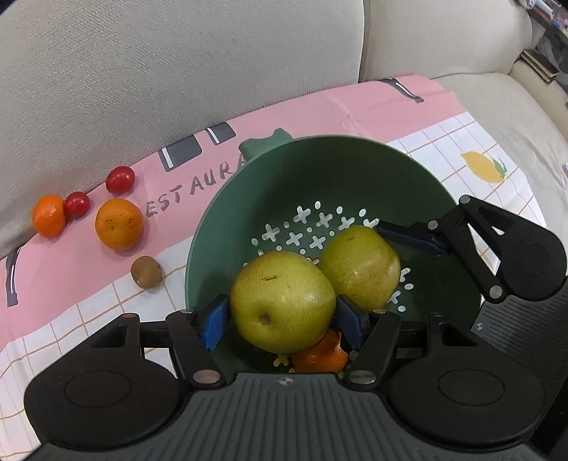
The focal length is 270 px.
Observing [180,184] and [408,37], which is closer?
[180,184]

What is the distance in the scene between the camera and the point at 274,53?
246 mm

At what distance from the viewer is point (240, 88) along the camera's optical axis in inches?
10.18

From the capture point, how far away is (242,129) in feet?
0.88

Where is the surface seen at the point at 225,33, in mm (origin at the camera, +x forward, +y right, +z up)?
(204, -61, 202)

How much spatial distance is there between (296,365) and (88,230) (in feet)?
0.76

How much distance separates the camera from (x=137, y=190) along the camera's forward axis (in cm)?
23.3

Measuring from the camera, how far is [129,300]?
191 millimetres

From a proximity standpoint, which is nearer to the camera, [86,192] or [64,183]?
[64,183]

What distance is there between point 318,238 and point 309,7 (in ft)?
0.86

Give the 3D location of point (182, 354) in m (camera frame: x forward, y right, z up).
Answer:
(0.067, -0.030, -0.035)

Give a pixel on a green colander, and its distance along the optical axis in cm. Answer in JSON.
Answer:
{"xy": [355, 170], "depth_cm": 18.3}

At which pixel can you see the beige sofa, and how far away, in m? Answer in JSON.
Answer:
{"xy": [178, 71], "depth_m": 0.210}

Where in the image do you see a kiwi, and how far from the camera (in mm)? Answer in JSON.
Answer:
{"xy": [146, 272], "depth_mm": 186}

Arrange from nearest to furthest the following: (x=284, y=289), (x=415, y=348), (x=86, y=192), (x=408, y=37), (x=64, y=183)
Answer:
(x=415, y=348) < (x=284, y=289) < (x=64, y=183) < (x=86, y=192) < (x=408, y=37)

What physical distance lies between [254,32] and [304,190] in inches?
7.35

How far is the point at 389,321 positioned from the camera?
88 millimetres

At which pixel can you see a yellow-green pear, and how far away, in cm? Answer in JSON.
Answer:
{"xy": [280, 301], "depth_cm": 11.9}

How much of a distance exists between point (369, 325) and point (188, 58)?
268 millimetres

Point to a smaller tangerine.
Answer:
(49,215)

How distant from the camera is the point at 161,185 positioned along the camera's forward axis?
23.6 cm

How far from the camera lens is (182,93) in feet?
0.75
